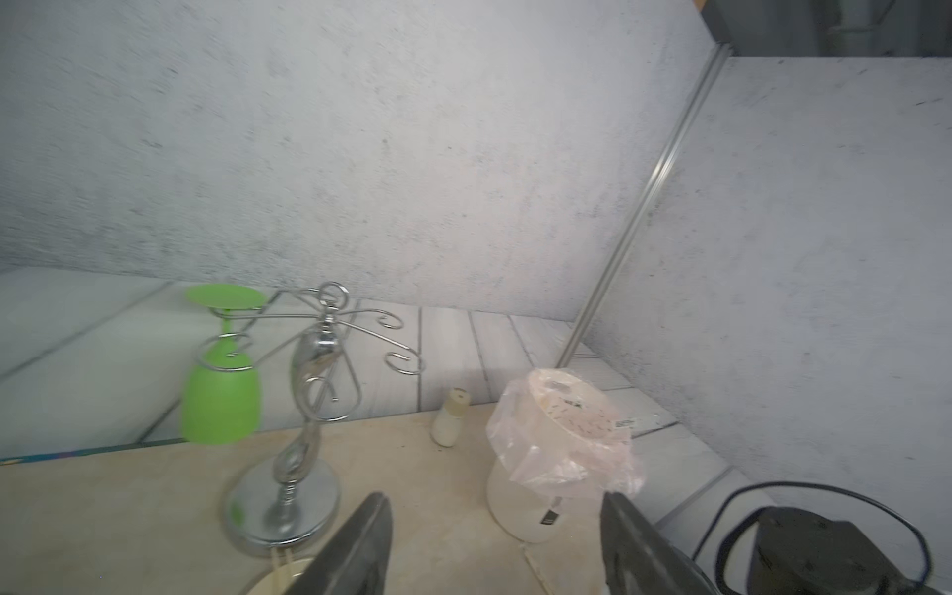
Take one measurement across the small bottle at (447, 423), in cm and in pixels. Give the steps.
Actual span ≈ 11.9 cm
Edge pixels: (439, 444), (462, 389)
Apparent span = √((462 - 439)² + (444 - 389)²) = 60 px
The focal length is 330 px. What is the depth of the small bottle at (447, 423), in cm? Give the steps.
Distance from the camera = focal length · actual span / apparent span = 330 · 11.9 / 60 = 65.5 cm
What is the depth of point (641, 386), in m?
0.854
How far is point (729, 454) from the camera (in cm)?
70.1
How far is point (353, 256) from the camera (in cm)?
55.5
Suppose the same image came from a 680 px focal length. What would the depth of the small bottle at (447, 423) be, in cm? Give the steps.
Distance from the camera = focal length · actual span / apparent span = 680 · 11.9 / 60 = 134.9 cm
